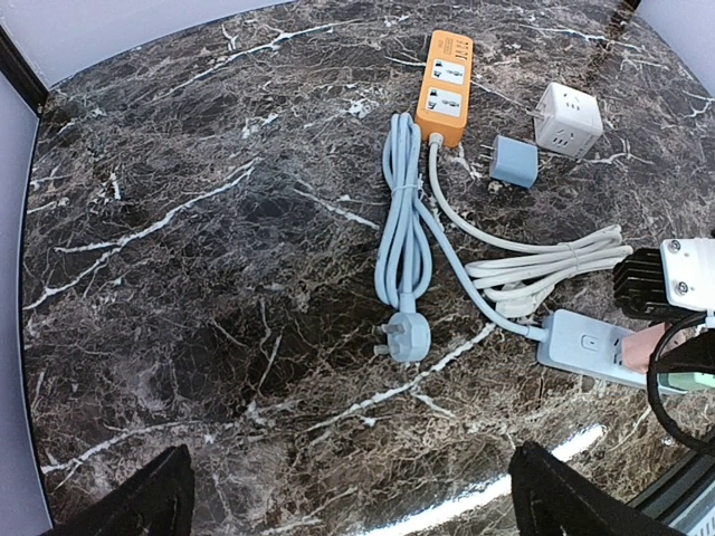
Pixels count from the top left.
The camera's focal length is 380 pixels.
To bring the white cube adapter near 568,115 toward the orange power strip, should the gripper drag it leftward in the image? Yes
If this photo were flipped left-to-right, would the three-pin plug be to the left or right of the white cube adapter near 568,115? Right
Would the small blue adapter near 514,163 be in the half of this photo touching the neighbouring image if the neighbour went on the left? No
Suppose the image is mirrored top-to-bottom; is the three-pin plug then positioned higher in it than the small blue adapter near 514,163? Yes
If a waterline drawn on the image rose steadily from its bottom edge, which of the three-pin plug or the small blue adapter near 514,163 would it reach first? The three-pin plug
